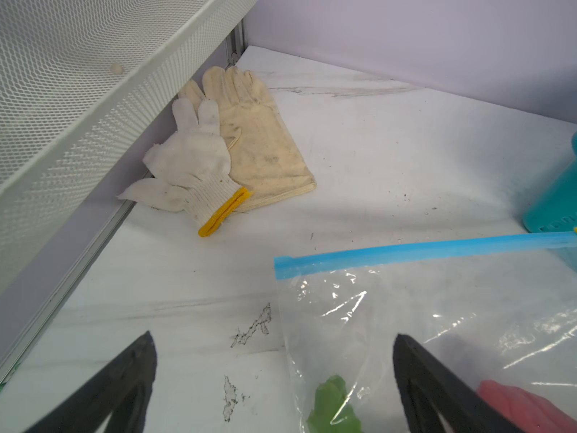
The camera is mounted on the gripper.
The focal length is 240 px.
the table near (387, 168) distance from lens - 0.324 meters
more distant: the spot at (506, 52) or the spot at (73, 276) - The spot at (506, 52)
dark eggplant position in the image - Can't see any dark eggplant
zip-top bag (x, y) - (443, 318)
